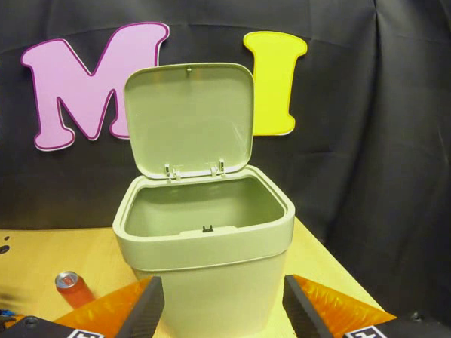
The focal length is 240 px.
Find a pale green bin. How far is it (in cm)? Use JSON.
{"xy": [198, 192], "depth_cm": 42.4}
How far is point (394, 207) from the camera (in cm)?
58.3
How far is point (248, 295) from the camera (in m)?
0.272
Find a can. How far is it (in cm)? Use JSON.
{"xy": [71, 286], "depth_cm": 32.9}
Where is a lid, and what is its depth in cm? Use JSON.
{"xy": [188, 101], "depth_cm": 33.5}
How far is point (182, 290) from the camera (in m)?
0.248
